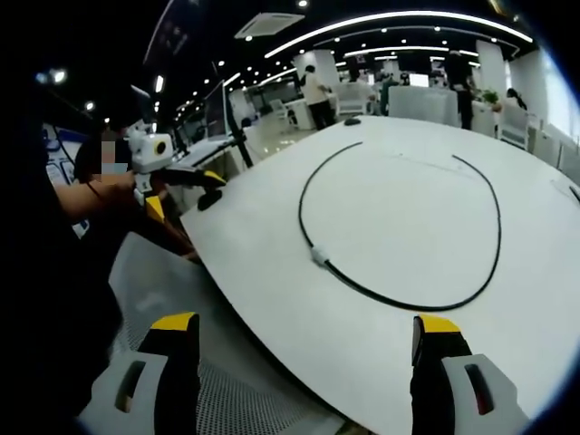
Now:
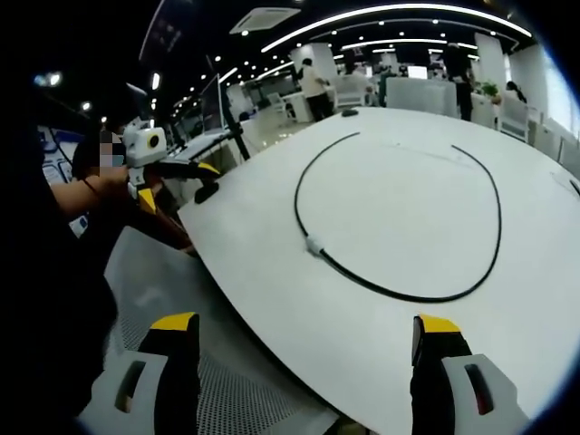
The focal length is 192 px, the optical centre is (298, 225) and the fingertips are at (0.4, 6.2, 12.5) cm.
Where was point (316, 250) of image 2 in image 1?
[321, 261]
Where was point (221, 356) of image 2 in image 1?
[224, 360]
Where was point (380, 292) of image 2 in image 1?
[383, 301]
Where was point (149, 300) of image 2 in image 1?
[152, 305]
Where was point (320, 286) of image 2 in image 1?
[323, 295]
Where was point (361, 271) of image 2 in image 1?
[364, 281]
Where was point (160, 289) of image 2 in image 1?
[164, 295]
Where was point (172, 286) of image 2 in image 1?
[176, 293]
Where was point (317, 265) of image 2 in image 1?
[321, 274]
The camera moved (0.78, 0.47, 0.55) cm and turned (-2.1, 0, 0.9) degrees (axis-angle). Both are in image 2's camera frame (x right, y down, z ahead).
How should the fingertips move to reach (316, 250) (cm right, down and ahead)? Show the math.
In image 1: (321, 261)
Lens distortion: small
With the camera's turn undone = (321, 261) rotated by (2.1, 0, -0.9) degrees = (321, 253)
Disparity in x = 321 − 316 = 5 px, too small to triangulate
Depth by eye ≈ 28.4 cm
Right of the camera = (x − centre x) × depth / focal length = (316 − 298) × 28.4 / 192 = 2.7 cm
Down from the camera = (y − centre y) × depth / focal length = (250 − 225) × 28.4 / 192 = 3.7 cm
Offset = (right, down, depth) − fingertips = (2.7, 3.7, 28.4) − (0.4, 6.2, 12.5) = (2.3, -2.5, 15.9) cm
Would closing now pinch that exact spot? no
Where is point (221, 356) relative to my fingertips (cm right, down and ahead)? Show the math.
In image 1: (224, 360)
Lens distortion: too large to triangulate
Depth by eye ≈ 19.3 cm
Right of the camera ≈ -10.0 cm
Down from the camera ≈ 17.1 cm
Offset = (right, down, depth) − fingertips = (-10.0, 17.1, 19.3) − (0.4, 6.2, 12.5) = (-10.4, 10.9, 6.8) cm
Would closing now pinch that exact spot? no
